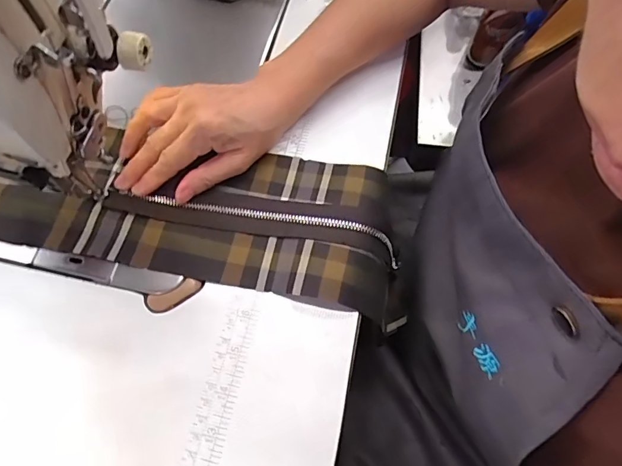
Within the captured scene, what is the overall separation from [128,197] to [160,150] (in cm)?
4.7

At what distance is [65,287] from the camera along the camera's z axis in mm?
310

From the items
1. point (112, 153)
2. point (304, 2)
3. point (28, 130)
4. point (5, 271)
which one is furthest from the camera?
point (304, 2)

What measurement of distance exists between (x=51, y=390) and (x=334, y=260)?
8.01 inches

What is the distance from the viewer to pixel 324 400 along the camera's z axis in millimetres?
280

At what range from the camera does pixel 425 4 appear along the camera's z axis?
387 mm

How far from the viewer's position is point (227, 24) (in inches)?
18.15

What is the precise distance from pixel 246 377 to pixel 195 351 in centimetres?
3.9

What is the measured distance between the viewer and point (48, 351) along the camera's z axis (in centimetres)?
28.8

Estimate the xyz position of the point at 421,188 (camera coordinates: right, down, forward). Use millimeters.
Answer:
(128, -52, 528)

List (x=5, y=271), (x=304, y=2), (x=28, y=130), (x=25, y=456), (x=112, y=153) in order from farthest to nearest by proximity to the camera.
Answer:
(x=304, y=2) > (x=112, y=153) > (x=5, y=271) > (x=25, y=456) > (x=28, y=130)

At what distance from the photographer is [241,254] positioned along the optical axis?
12.77 inches

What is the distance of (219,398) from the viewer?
28.0cm

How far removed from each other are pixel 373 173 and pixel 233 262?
5.07 inches

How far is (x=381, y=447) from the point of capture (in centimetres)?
39.3

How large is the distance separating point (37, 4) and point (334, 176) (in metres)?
0.22

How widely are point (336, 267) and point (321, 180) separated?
0.250 ft

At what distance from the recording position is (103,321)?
301 mm

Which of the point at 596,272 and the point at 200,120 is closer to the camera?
the point at 596,272

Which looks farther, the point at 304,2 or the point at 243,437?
the point at 304,2

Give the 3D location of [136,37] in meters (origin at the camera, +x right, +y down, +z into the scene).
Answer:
(-0.095, -0.106, 0.238)

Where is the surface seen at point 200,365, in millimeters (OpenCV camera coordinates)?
(-73, 87, 289)

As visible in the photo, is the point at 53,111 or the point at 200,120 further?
the point at 200,120
